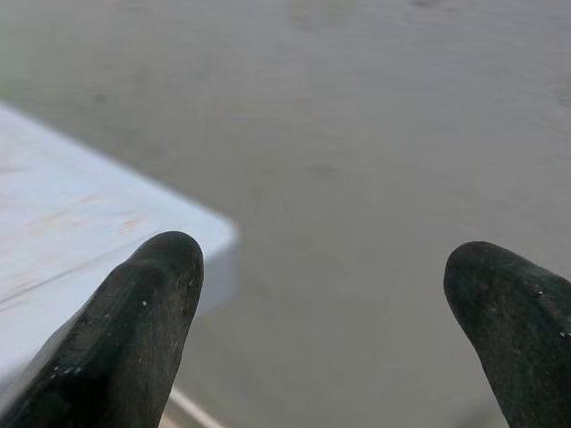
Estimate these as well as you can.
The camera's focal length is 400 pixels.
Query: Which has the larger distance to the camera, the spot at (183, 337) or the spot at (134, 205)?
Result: the spot at (134, 205)
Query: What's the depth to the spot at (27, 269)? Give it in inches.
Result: 7.8 inches
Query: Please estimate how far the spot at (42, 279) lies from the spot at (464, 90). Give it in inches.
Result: 12.7 inches
